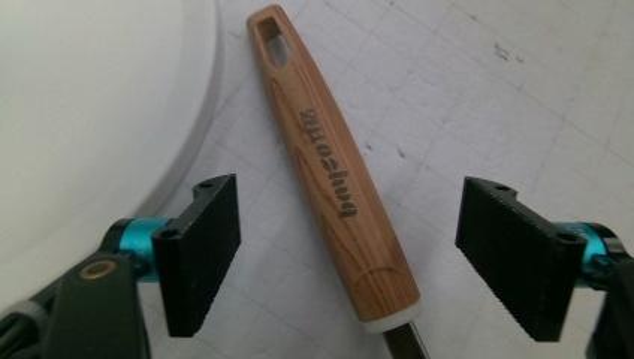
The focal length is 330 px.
estimated depth of the handle near 322,157:
107 millimetres.
the surface at 166,199 depth:
115 millimetres.
point-to-point distance the surface at 35,21–the handle near 322,157:
109 millimetres.
camera depth of the surface at 35,21:
111 millimetres.
estimated depth of the surface at 334,283:
118 millimetres.
camera range to the surface at 153,255:
64 millimetres.
